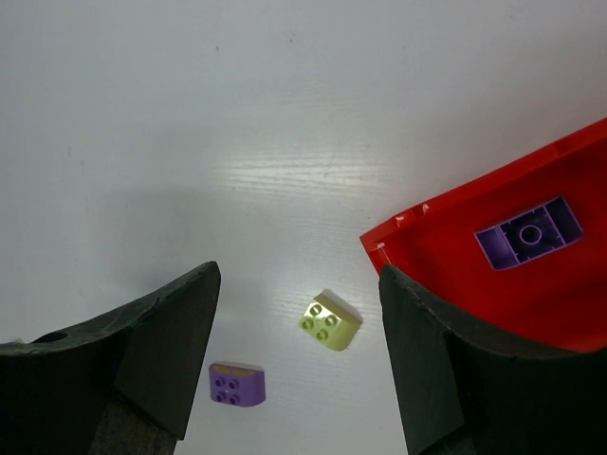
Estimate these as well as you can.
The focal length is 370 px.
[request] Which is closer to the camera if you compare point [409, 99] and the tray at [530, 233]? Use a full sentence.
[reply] In this photo, of point [409, 99] and the tray at [530, 233], the one closer to the camera is the tray at [530, 233].
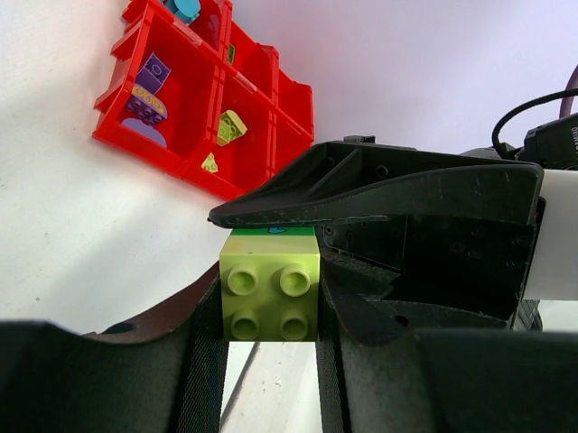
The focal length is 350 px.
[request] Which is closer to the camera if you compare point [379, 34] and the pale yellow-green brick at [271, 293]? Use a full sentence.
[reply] In this photo, of point [379, 34] and the pale yellow-green brick at [271, 293], the one closer to the camera is the pale yellow-green brick at [271, 293].
